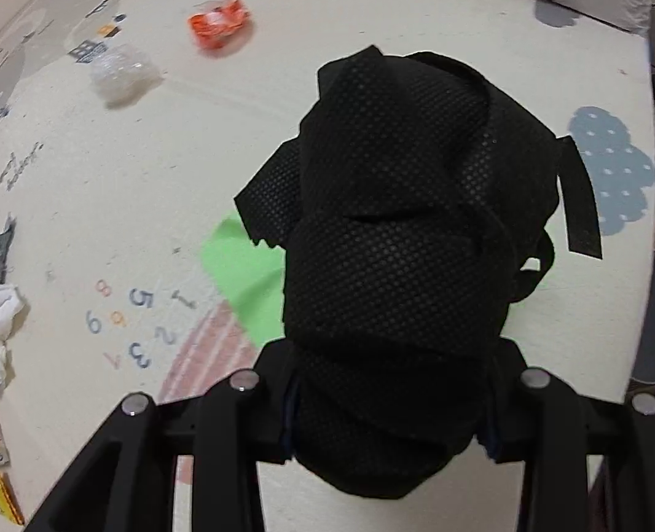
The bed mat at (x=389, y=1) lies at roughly 15.7 in from the camera.
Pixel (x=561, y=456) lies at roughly 2.1 in from the camera.
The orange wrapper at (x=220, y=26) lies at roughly 14.4 in from the camera.
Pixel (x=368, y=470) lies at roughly 3.2 in from the camera.
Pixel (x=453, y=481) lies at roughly 8.6 in from the camera.
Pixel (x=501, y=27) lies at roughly 14.1 in from the camera.
